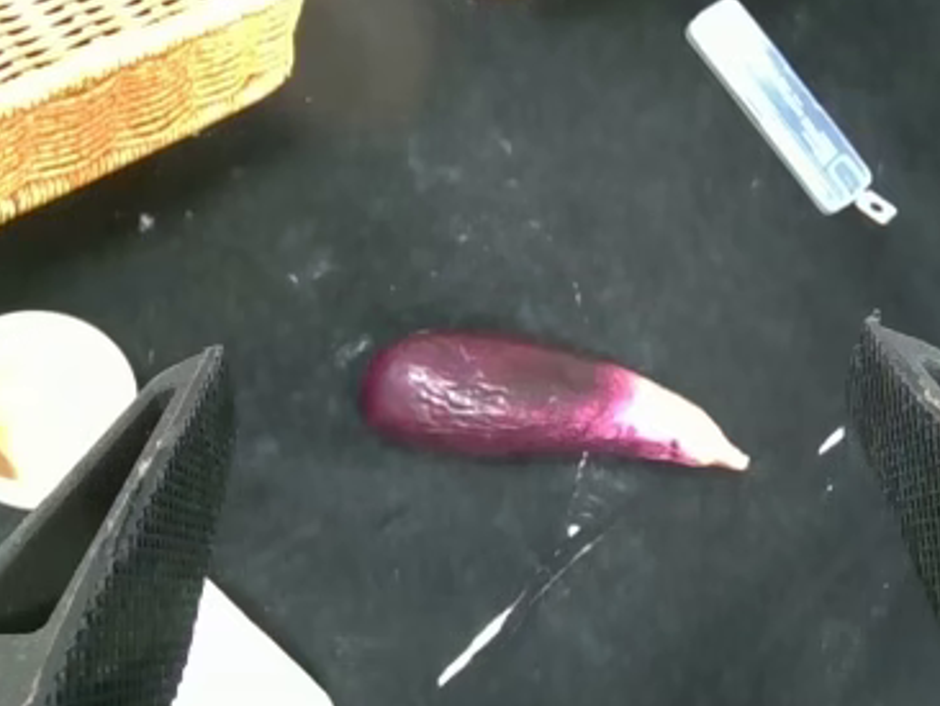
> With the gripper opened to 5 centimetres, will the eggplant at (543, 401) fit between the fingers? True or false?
true
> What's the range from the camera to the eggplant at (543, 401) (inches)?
about 12.1 inches
